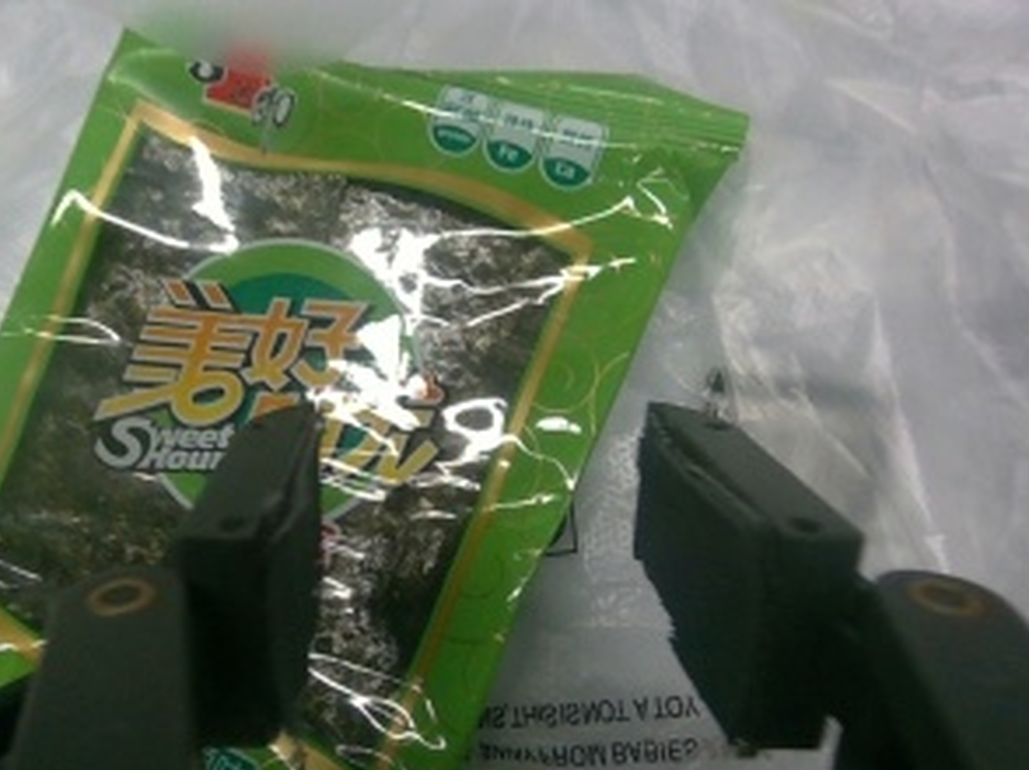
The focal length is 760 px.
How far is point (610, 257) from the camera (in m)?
0.120
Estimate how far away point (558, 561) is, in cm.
12.6
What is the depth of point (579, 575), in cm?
12.5
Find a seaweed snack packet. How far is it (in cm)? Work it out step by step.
Position in the image: (351, 236)
Endpoints: (18, 289), (553, 523)
Size in pixels = √((553 - 18)² + (523 - 289)²) = 584 px
Physical size ≈ 10.1 cm
Depth = focal length × physical size / size in pixels = 760 × 10.1 / 584 = 13.1 cm
